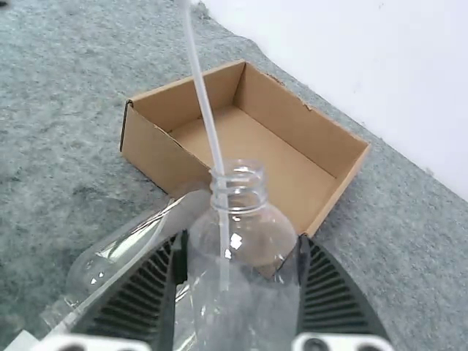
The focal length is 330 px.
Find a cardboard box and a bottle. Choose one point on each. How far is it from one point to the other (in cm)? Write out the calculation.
Cardboard box: pixel (311, 157), depth ≈ 34.5 cm
Bottle: pixel (251, 314), depth ≈ 12.4 cm
Offset across the image ≈ 10.0 cm
Depth offset = 34.5 - 12.4 = 22.1 cm
Distance = √(offset across the image² + depth offset²) = √(10.0² + 22.1²) = 24.3 cm
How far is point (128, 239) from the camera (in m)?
0.213
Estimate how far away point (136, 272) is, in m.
0.100
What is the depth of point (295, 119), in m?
0.336
